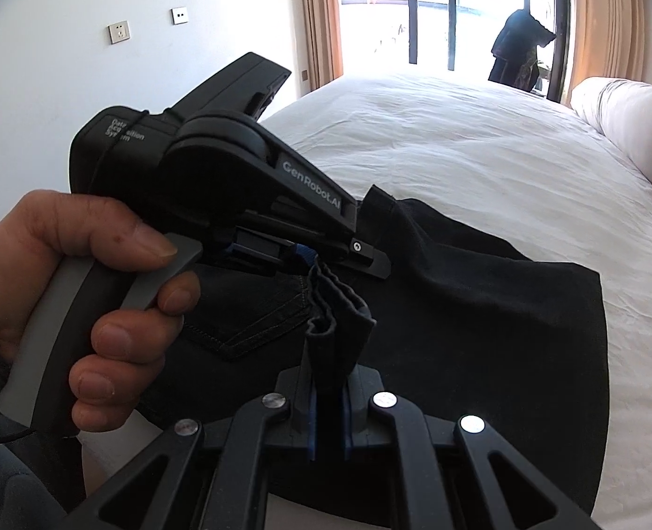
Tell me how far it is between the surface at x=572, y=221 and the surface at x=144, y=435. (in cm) 52.5 centimetres
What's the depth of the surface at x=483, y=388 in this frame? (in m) 0.171 metres
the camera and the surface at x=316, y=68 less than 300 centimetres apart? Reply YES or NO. YES
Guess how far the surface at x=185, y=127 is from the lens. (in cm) 7.5 centimetres
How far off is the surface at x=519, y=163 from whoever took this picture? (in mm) 385 millimetres
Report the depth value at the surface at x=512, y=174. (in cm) 36.2 centimetres
